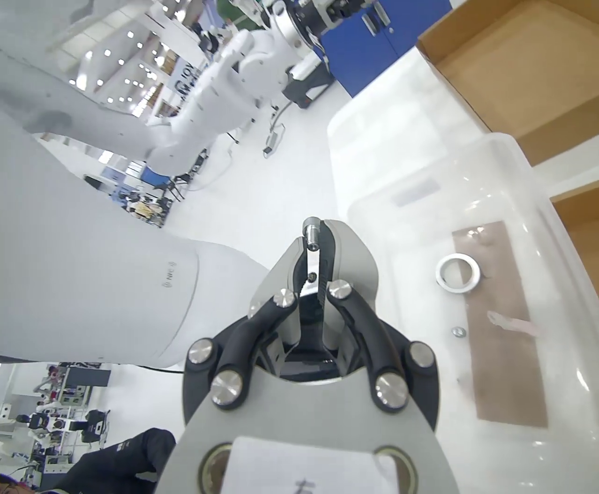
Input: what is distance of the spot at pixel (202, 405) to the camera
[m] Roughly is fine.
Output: 0.05 m
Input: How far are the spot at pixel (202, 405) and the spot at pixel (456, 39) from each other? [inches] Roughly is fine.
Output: 24 in
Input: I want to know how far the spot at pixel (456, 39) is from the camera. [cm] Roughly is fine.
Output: 40 cm
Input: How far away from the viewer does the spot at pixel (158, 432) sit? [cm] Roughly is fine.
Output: 70 cm
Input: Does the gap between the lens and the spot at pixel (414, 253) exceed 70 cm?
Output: no
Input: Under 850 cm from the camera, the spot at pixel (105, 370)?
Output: yes
